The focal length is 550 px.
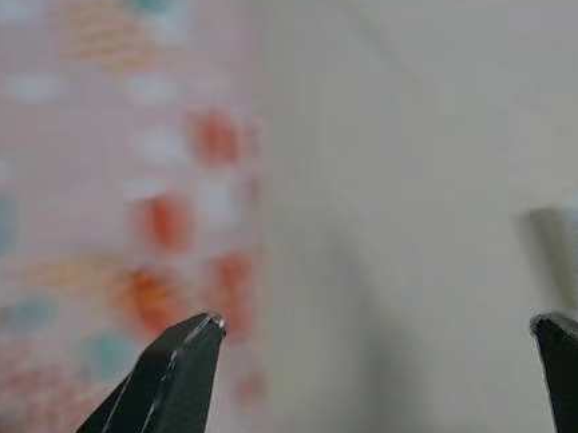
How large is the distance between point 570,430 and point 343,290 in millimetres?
297

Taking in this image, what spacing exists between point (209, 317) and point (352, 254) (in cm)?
30.3

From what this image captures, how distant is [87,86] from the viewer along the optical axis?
0.254 m

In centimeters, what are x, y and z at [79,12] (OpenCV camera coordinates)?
(-10.1, -9.9, 28.0)

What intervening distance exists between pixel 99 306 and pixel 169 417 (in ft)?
0.416

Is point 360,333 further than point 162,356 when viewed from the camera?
Yes

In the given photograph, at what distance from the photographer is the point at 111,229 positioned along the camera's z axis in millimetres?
216

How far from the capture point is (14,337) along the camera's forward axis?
7.22 inches

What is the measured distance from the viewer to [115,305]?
0.200 metres

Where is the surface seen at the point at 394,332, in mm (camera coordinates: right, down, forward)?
(75, 82, 380)

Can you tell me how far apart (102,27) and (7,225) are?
4.78 inches

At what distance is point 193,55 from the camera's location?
11.74 inches

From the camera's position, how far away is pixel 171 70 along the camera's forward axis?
28.3 centimetres

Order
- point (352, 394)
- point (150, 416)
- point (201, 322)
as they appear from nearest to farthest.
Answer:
point (150, 416), point (201, 322), point (352, 394)

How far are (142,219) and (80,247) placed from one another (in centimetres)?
2.6

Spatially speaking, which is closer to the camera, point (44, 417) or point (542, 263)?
point (44, 417)

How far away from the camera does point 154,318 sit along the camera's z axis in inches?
7.98

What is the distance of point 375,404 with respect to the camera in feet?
1.150

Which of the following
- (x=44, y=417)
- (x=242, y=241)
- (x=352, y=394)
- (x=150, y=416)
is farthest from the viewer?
(x=352, y=394)

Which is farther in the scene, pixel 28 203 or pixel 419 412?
pixel 419 412

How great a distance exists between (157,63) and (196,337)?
21.1 cm

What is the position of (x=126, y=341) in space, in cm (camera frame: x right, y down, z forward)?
(-5.6, 4.4, 19.4)

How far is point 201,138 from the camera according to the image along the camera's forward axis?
0.264 meters
